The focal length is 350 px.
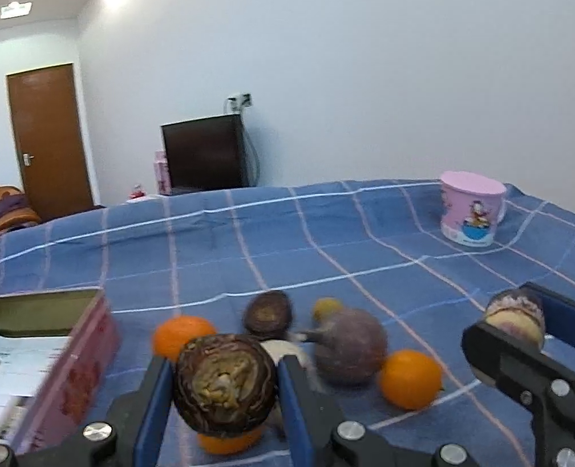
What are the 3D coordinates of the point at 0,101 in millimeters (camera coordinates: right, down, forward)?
(-3180, -1698, 2820)

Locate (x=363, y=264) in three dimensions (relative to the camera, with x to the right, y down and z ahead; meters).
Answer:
(0.086, 0.033, 0.389)

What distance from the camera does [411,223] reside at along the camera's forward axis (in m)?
0.506

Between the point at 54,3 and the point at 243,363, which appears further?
the point at 54,3

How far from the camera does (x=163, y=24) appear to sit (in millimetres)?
2052

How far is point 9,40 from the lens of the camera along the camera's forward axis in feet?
8.931

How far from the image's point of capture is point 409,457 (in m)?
0.070

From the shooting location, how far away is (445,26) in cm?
96.7

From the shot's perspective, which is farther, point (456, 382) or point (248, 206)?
point (248, 206)

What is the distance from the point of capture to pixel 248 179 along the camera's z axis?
5.998 ft

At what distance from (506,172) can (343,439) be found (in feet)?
3.909

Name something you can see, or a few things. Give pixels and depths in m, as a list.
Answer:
- dark sugarcane chunk (224, 393): 0.096 m
- round purplish fruit (349, 348): 0.191 m
- pink cartoon mug (471, 215): 0.430 m
- dark oval fruit (268, 313): 0.258 m
- open pink tin (52, 389): 0.143 m
- blue checked tablecloth (348, 241): 0.460 m

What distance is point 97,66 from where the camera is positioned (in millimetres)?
3061

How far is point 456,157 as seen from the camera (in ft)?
3.617

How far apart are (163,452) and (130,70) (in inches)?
122.27

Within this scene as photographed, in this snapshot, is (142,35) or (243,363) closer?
(243,363)

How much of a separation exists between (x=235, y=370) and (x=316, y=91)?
4.941 ft

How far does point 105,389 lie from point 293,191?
369mm
